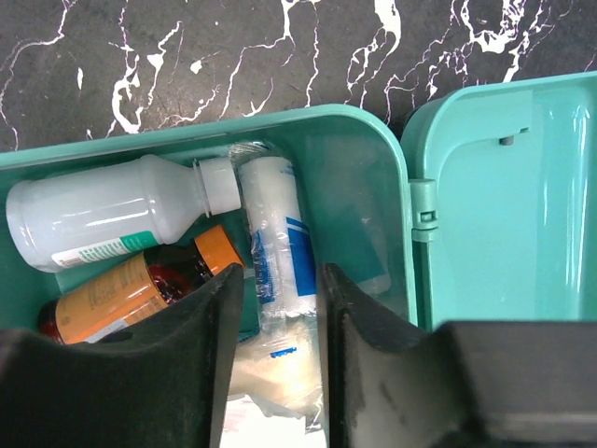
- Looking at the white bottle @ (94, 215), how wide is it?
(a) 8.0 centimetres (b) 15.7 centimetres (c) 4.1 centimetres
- (c) 4.1 centimetres
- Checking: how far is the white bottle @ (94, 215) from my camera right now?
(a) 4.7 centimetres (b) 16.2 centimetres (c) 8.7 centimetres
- (b) 16.2 centimetres
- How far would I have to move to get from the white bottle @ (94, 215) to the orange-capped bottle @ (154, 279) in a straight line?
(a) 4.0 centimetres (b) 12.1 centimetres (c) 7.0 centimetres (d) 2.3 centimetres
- (a) 4.0 centimetres
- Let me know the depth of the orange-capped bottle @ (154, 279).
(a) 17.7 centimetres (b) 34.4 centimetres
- (a) 17.7 centimetres
